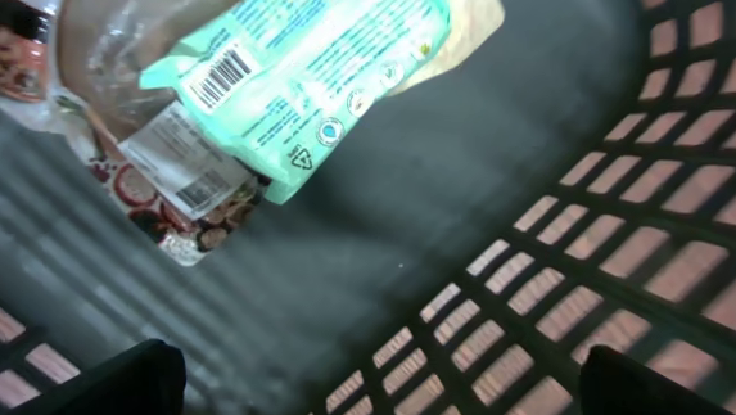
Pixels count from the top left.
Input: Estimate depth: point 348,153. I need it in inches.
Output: 9.4 in
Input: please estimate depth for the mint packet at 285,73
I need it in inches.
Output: 6.9 in
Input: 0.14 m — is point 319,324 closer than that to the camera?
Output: No
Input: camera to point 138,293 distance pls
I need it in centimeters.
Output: 23.4 cm
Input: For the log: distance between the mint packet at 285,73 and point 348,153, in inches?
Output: 2.8 in
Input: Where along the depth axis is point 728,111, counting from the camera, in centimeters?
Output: 18.0 cm
